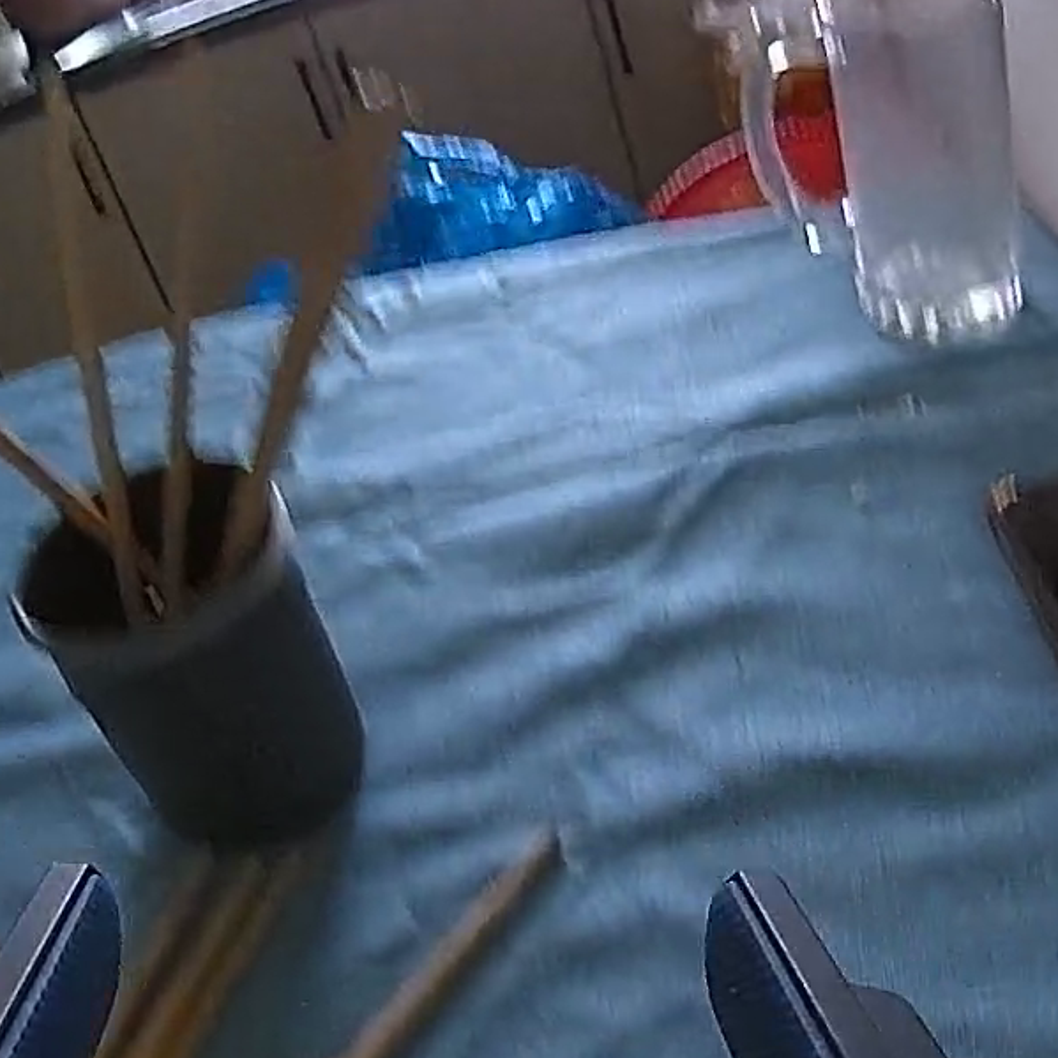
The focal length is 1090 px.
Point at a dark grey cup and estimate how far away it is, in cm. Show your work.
Location: (228, 714)
Opposite edges: (92, 718), (320, 617)
Apparent size = √((320 − 92)² + (718 − 617)²) = 249 px
Physical size ≈ 7.2 cm
Distance = focal length × physical size ÷ apparent size = 1090 × 7.2 ÷ 249 = 31.5 cm
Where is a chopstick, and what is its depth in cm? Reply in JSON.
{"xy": [433, 977], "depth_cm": 28.2}
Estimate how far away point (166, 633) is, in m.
0.274
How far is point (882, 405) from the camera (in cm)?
40.6
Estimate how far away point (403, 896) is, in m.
0.310
